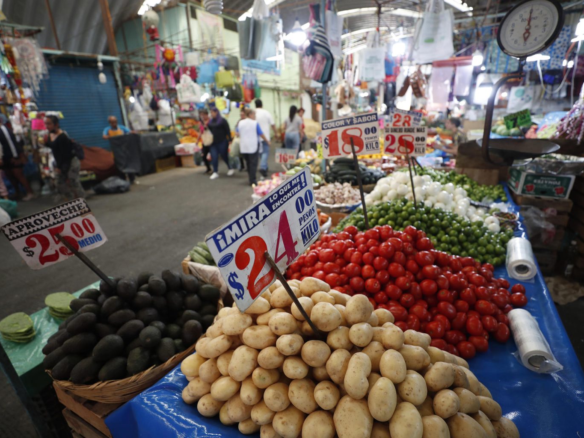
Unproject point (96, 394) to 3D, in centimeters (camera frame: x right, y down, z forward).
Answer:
(-94, 85, 152)

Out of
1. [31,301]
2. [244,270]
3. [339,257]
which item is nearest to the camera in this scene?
[244,270]

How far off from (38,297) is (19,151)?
552 cm

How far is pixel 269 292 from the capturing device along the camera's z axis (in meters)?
1.43

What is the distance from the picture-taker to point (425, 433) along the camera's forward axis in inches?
40.4

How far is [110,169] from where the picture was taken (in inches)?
355

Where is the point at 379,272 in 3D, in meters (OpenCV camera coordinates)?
(0.50, 0.30, 1.80)

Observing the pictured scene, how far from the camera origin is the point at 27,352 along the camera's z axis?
1.98 metres

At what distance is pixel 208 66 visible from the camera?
1052cm

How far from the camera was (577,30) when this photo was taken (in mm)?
6380

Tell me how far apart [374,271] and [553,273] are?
12.3 ft

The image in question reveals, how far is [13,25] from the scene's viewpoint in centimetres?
714

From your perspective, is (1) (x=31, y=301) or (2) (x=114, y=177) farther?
(2) (x=114, y=177)

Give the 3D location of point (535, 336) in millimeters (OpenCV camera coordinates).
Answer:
(1257, 608, 1657)

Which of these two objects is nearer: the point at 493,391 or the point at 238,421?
the point at 238,421

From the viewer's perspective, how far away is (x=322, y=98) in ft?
17.5

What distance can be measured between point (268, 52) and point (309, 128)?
5.39m

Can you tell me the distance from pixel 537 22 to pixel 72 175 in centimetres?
804

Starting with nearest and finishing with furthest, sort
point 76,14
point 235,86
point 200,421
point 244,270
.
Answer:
1. point 244,270
2. point 200,421
3. point 235,86
4. point 76,14

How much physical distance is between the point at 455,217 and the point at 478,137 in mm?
6388

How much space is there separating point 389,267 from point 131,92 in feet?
43.6

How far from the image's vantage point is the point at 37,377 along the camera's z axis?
6.17ft
